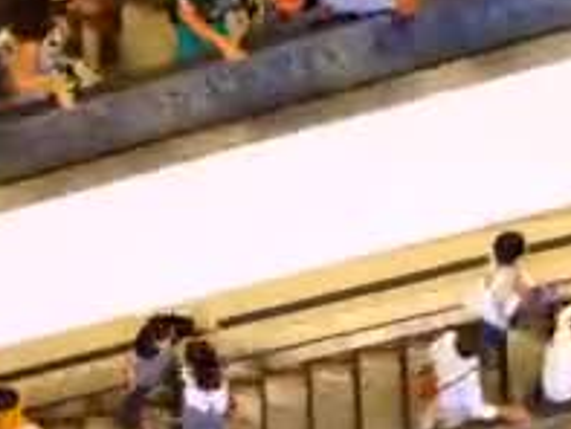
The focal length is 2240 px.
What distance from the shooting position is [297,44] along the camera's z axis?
908cm

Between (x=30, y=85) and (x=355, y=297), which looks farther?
(x=355, y=297)

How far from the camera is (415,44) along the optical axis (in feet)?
29.6

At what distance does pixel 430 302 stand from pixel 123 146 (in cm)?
292

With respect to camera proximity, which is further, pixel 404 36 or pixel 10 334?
pixel 10 334

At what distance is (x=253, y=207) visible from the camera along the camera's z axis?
9743mm

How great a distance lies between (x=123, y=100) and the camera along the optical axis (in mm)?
9414

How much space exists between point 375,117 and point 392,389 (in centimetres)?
291

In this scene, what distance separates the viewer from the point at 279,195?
9672 millimetres

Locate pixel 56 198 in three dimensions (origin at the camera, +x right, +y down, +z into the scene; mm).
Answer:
(-997, -69, 9756)

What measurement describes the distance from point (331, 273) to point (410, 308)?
0.52 metres

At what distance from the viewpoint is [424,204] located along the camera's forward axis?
384 inches

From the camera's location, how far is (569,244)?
11.6 metres

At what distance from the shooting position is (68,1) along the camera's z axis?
9.57 metres

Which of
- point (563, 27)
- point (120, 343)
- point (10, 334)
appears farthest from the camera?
point (120, 343)

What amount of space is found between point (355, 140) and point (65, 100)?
1.23 metres

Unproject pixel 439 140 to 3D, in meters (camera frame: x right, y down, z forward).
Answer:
(0.64, -0.31, 9.34)

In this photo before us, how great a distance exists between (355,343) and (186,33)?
10.8 ft

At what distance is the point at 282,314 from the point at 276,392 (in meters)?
0.47

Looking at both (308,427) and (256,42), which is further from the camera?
(308,427)

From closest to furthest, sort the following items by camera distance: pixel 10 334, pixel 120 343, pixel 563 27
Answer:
pixel 563 27 → pixel 10 334 → pixel 120 343

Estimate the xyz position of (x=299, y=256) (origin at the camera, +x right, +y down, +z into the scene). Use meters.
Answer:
(0.07, 0.19, 10.04)

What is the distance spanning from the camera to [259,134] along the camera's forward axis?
937 centimetres
